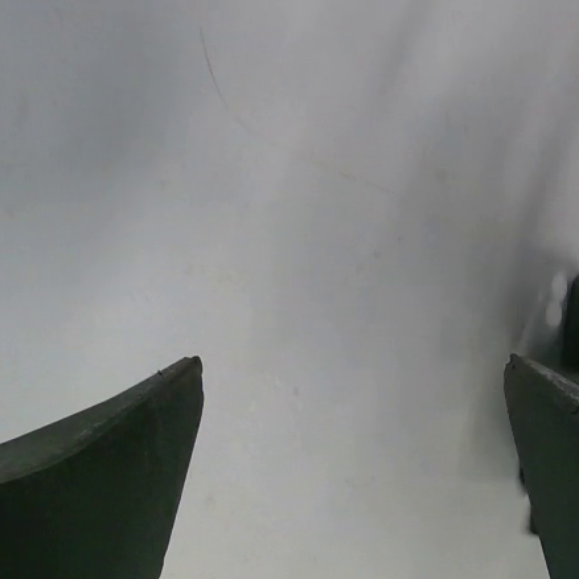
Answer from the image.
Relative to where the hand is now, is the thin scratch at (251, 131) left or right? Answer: Left
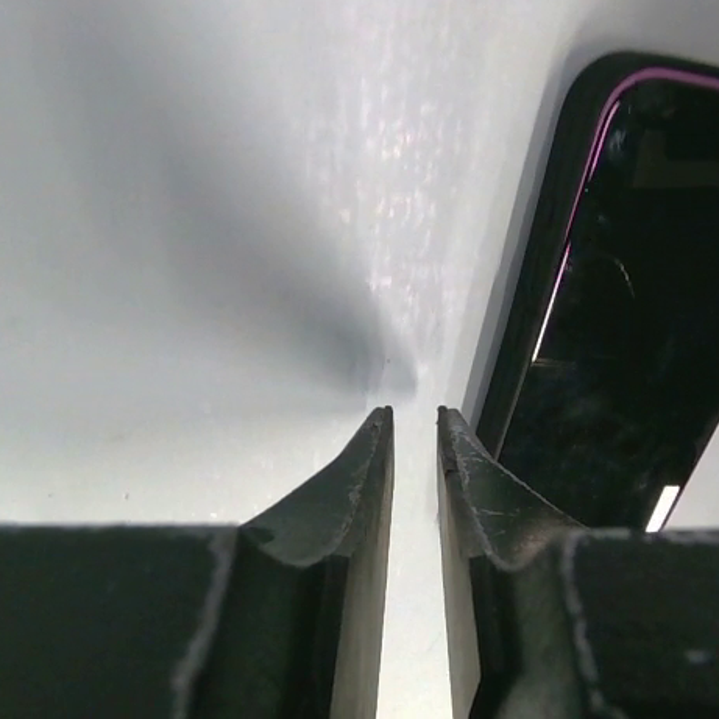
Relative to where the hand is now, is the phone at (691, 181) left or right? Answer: Right
